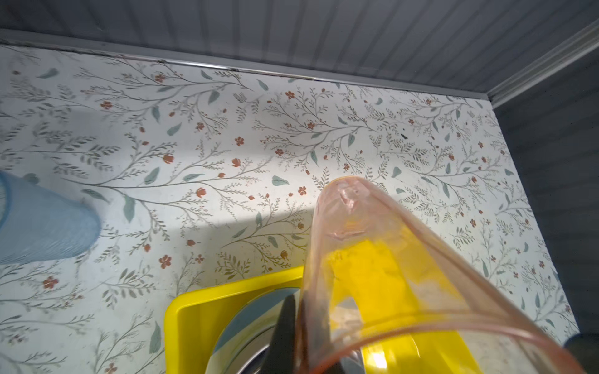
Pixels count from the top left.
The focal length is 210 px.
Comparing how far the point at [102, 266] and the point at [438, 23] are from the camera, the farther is the point at [438, 23].
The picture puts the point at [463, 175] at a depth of fifty-one centimetres.
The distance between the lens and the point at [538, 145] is fifty-seven centimetres.
